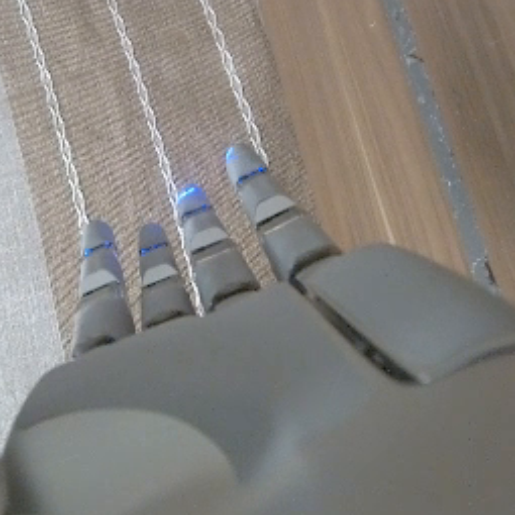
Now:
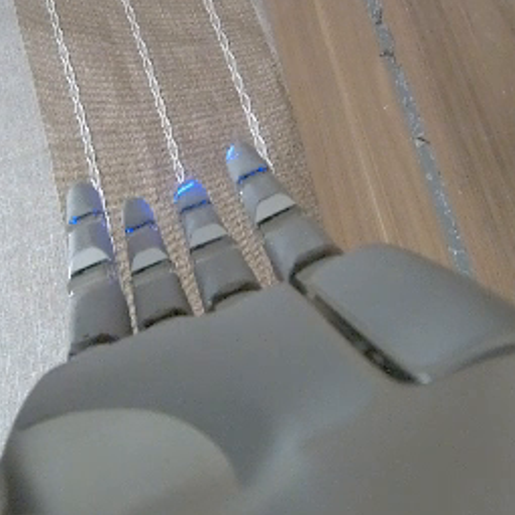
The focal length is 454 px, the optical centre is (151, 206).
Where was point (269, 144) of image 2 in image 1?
[246, 83]
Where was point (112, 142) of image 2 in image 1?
[76, 88]
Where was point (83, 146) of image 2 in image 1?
[46, 94]
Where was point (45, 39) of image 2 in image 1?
out of view
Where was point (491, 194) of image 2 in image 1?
[496, 111]
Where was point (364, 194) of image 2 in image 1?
[348, 128]
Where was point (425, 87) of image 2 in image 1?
out of view
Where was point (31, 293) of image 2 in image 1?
out of view
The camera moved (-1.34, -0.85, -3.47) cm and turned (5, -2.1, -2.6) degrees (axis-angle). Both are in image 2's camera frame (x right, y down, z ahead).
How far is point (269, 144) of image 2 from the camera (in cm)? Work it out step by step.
Match in image 1: (246, 83)
Lens distortion: small, but non-square pixels can throw off triangulation
Depth by eye ≈ 56.1 cm
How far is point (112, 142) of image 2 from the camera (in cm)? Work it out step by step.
Match in image 1: (76, 88)
Lens distortion: small, but non-square pixels can throw off triangulation
Depth by eye ≈ 58.7 cm
